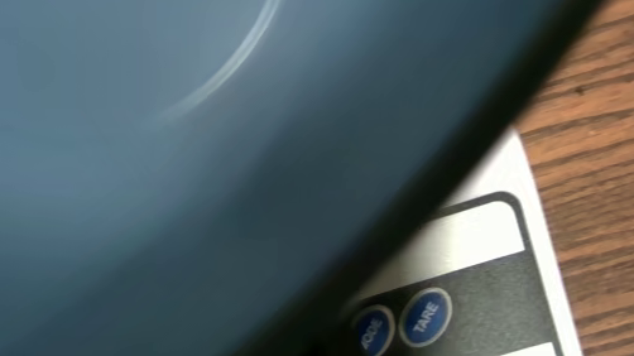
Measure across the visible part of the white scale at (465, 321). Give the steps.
Real size ~ 5.0 cm
Edges: (356, 318), (556, 263)
Size in pixels = sqrt((556 - 356)**2 + (318 - 263)**2) = 207 px
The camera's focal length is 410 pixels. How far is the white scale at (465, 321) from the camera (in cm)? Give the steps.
Distance = focal length * real size / size in pixels = 410 * 5.0 / 207 = 9.9 cm
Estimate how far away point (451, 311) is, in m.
0.10
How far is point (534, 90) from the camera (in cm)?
11.8
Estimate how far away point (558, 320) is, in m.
0.10
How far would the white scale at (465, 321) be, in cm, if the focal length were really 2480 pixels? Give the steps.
Distance = focal length * real size / size in pixels = 2480 * 5.0 / 207 = 59.9 cm
